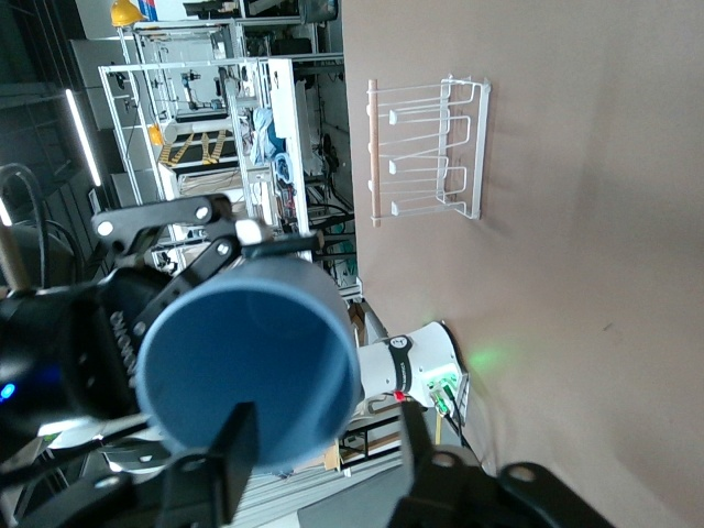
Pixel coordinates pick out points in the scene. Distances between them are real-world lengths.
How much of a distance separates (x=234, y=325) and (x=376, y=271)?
122.2 cm

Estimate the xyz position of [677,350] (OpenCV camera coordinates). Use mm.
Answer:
(347, 91, 454)

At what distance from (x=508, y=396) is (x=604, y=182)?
44.9cm

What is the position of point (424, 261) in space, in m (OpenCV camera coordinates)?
(0.169, -0.011, 1.045)

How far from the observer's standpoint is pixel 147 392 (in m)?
0.158

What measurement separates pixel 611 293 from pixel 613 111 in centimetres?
21.5

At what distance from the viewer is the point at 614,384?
545 mm

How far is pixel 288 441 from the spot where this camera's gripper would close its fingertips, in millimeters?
27

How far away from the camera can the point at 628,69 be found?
0.450 meters

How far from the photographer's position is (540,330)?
0.666 metres

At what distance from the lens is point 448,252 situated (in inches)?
36.04

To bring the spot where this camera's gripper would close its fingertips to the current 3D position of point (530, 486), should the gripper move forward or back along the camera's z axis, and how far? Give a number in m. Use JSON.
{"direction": "back", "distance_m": 0.064}

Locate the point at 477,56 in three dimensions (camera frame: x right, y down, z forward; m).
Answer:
(0.201, -0.342, 0.692)

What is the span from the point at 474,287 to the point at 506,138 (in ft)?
0.988

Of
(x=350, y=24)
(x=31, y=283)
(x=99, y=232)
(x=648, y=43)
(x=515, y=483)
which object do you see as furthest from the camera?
(x=350, y=24)

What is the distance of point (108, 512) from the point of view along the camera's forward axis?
9.9 cm

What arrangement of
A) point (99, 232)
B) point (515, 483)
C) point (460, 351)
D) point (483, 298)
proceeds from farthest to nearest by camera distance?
point (460, 351) → point (483, 298) → point (99, 232) → point (515, 483)

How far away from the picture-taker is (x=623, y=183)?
18.93 inches

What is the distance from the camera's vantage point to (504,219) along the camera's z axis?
70.6 centimetres

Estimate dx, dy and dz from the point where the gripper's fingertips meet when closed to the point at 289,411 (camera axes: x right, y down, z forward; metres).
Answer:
(-0.019, 0.007, 0.030)

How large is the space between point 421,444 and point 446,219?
2.650 feet

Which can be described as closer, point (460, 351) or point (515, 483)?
point (515, 483)

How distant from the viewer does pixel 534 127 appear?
1.967 ft

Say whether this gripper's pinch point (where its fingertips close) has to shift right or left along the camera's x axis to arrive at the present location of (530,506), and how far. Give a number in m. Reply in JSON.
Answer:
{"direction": "right", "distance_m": 0.050}

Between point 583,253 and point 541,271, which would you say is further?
point 541,271

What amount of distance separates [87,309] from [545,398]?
678mm
